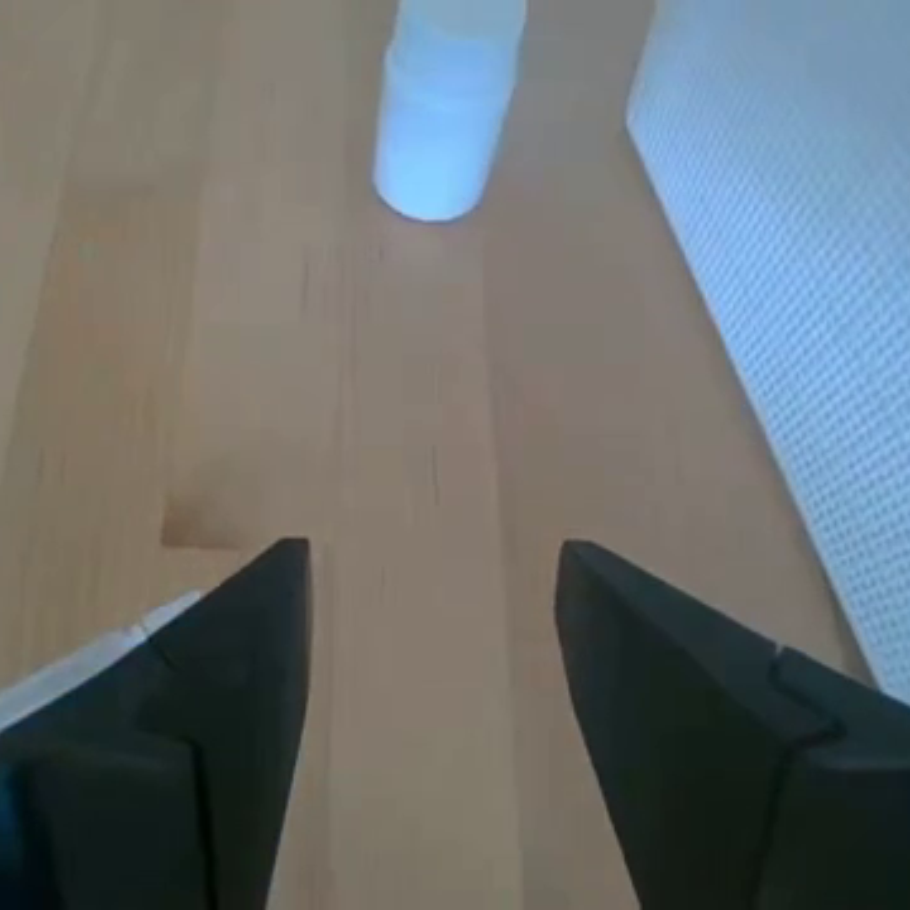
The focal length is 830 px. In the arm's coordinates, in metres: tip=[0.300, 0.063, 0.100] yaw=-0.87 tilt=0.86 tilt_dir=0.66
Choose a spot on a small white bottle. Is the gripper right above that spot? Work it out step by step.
Small white bottle: at (453, 46)
Spot straight below the gripper: (383, 742)
Error right in the picture ≈ 0.016 m
Error up in the picture ≈ 0.167 m
Picture right, in the arm's axes = (cos(yaw), sin(yaw)) = (cos(-0.87), sin(-0.87)) = (0.645, -0.764)
Picture up, in the arm's axes = (-sin(yaw), cos(yaw)) = (0.764, 0.645)
Move = error right × picture right + error up × picture up = 0.016 × (0.645, -0.764) + 0.167 × (0.764, 0.645) = (0.138, 0.095) m
New position = tip + move = (0.300, 0.063) + (0.138, 0.095) = (0.438, 0.158) m
Distance to move = √(0.138² + 0.095²) = 0.168 m
Lined up (within 0.02 m)? 0.168 ≥ 0.02, so no
